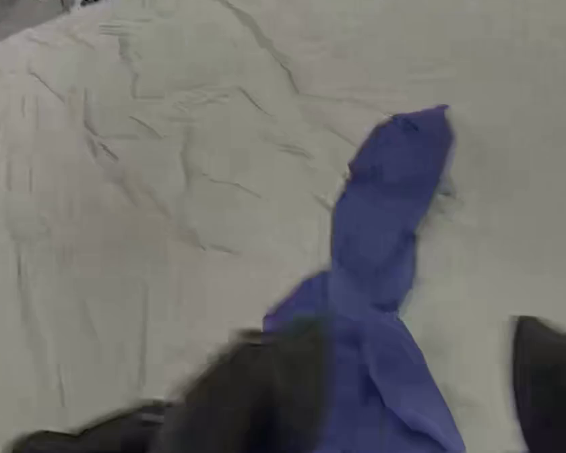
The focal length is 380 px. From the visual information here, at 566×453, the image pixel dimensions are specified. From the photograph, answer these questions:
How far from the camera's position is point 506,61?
13.26 inches

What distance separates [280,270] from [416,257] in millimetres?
102

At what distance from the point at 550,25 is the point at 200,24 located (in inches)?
18.48

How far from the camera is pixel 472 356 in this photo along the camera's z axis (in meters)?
0.233

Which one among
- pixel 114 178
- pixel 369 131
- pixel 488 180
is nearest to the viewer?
pixel 488 180

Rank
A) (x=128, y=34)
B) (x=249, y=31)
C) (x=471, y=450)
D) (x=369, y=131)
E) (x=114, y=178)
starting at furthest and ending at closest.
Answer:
(x=128, y=34) > (x=249, y=31) > (x=114, y=178) > (x=369, y=131) > (x=471, y=450)

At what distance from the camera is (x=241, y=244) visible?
314mm

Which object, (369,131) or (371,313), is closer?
(371,313)

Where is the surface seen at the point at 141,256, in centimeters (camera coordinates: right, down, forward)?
(-12.5, 2.9, 33.1)

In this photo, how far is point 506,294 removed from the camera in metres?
0.243

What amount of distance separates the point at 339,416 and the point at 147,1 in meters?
0.622

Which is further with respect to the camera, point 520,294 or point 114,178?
point 114,178

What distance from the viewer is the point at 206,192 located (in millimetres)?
343

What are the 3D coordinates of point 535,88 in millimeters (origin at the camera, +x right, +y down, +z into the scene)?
(254, -139, 312)

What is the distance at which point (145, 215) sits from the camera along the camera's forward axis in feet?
1.142

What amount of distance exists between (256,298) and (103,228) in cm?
17.0

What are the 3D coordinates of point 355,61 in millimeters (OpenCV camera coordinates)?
(71, -176, 379)

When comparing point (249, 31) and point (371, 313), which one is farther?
point (249, 31)

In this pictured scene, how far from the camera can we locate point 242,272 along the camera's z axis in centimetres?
30.2

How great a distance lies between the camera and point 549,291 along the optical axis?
233 mm

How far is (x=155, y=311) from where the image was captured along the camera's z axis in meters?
0.306

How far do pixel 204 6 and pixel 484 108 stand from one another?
41.3 cm

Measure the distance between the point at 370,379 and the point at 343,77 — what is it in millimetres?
286
